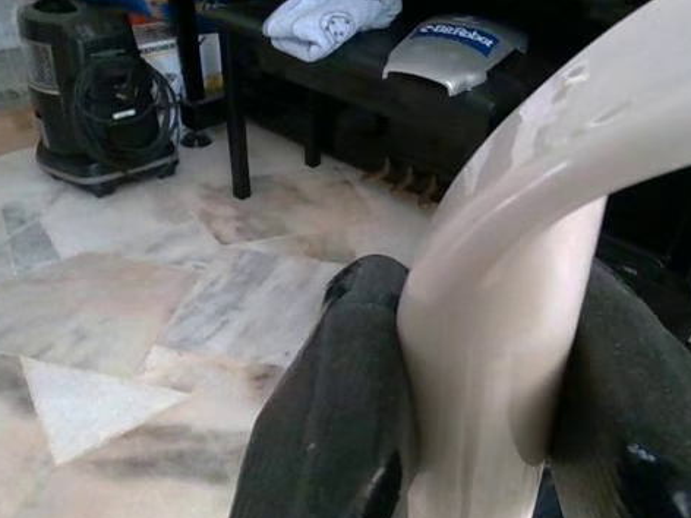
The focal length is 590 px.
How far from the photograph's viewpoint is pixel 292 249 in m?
1.27

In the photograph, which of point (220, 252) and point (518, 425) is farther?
point (220, 252)

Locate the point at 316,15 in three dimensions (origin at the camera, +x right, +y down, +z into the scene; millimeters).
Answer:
(-48, -418, 1025)

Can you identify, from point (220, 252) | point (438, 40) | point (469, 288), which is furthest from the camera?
point (220, 252)

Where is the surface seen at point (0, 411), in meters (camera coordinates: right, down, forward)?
(-0.520, 0.232, 0.918)

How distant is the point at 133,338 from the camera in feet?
3.42

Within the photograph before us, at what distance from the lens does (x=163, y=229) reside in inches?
51.78

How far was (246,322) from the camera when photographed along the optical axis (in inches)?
42.75

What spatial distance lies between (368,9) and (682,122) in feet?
3.53

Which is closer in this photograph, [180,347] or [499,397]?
[499,397]

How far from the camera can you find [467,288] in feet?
0.20

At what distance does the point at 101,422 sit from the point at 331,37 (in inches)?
28.43

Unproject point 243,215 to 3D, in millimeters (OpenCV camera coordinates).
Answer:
(-231, -99, 1370)

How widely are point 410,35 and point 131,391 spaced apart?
73.7 centimetres

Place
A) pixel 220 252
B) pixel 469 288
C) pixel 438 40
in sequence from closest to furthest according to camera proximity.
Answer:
1. pixel 469 288
2. pixel 438 40
3. pixel 220 252

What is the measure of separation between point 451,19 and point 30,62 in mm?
939

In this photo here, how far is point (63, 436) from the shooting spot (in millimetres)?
887

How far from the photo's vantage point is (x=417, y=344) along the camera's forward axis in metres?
0.07

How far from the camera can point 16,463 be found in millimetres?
854

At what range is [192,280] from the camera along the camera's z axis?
3.873 ft

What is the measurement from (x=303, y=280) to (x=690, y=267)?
2.301 feet

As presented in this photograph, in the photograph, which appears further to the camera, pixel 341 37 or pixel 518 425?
pixel 341 37

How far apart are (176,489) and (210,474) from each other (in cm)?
4.8
